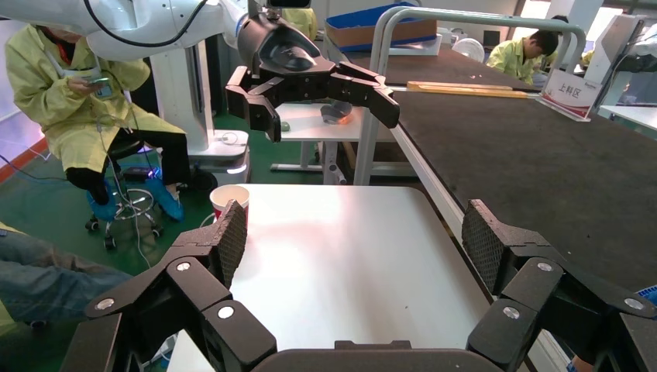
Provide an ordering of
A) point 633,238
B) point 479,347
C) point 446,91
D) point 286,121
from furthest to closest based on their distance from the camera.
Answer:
point 286,121 > point 446,91 > point 633,238 > point 479,347

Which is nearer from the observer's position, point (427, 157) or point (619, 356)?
point (619, 356)

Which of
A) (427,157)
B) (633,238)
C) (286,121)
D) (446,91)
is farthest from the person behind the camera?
(286,121)

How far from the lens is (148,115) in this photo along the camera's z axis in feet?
5.71

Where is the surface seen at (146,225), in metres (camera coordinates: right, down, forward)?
(-1.052, 0.206, 1.923)

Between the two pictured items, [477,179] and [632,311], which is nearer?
[632,311]

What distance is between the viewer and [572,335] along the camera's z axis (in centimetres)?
9.6

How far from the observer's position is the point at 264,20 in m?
0.34

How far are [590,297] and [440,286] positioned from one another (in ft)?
2.06

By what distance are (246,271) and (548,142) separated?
0.75 m

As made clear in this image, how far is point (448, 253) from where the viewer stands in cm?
76.2

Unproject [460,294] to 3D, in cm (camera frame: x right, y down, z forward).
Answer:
(25.5, 20.7, 66.2)

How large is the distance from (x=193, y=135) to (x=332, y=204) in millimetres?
1518

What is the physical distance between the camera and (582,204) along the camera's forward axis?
22.30 inches

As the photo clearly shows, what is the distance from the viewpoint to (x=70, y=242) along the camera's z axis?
5.920 feet

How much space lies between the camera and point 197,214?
2.06 m

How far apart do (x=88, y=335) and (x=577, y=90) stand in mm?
1262

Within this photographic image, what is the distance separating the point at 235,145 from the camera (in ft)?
7.49

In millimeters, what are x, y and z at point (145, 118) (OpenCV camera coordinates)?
(-943, -361, 1708)

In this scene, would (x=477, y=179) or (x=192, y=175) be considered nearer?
(x=477, y=179)

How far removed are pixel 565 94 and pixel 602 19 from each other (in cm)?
404.6

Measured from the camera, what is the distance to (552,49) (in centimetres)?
296.6

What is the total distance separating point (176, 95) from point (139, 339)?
2127 mm
